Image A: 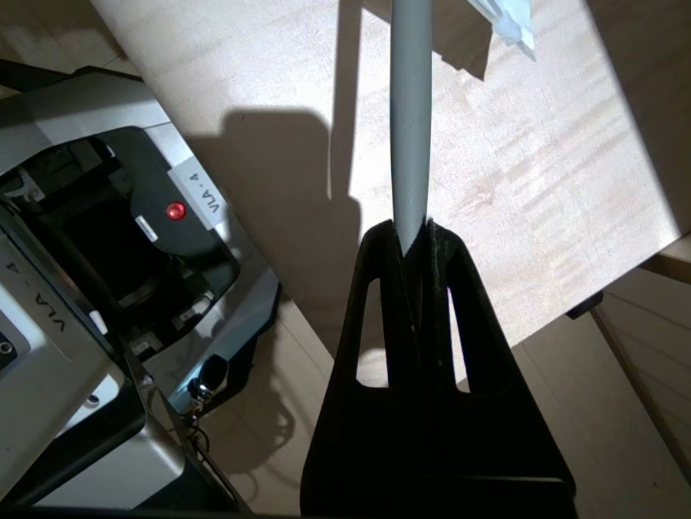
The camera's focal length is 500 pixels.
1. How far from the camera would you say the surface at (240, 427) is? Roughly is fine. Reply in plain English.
Close to 1110 mm.
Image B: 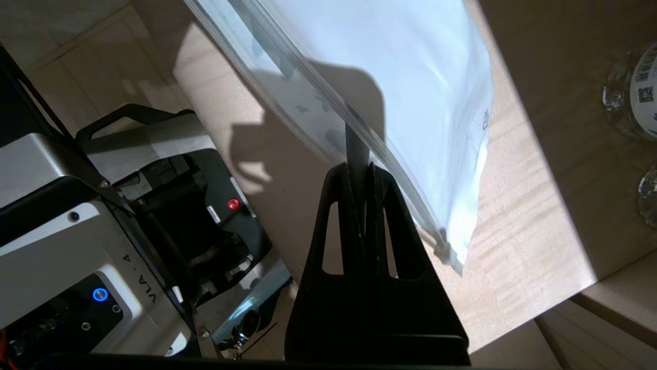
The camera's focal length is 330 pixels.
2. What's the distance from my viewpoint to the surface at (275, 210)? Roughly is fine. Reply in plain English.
234 mm.
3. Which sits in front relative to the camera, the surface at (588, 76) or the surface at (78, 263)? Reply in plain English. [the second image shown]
Pretty sure it's the surface at (588, 76).
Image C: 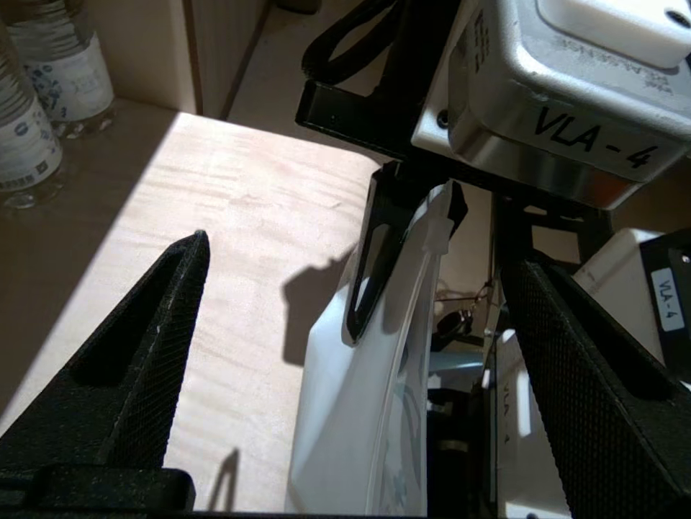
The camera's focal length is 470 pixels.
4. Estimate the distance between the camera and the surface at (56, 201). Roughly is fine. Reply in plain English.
It's about 363 mm away.
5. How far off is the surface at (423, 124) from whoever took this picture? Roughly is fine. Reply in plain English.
About 150 mm.
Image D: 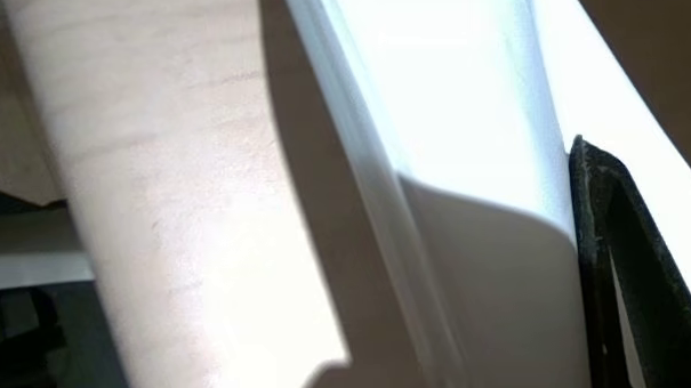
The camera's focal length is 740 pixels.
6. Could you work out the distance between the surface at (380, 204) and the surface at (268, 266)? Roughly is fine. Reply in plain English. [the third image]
Estimated: 200 mm.
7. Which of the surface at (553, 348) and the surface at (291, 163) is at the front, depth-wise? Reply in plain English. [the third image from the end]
The surface at (291, 163), I think.
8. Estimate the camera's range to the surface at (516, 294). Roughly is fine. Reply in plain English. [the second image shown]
It's about 255 mm away.
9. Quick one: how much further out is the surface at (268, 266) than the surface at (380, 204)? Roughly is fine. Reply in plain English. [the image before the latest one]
That's about 184 mm.
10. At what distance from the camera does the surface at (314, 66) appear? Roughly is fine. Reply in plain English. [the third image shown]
I'd say 168 mm.
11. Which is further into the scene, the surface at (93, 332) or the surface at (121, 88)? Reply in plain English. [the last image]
The more distant is the surface at (93, 332).
